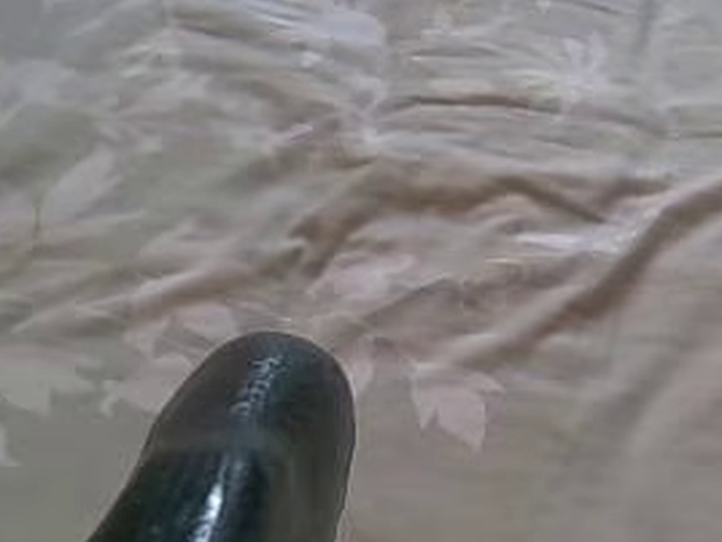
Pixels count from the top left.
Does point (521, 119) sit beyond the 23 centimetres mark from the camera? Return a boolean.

True

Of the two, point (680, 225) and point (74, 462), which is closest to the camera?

Point (74, 462).

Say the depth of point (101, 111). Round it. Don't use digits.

Fifty-two centimetres.

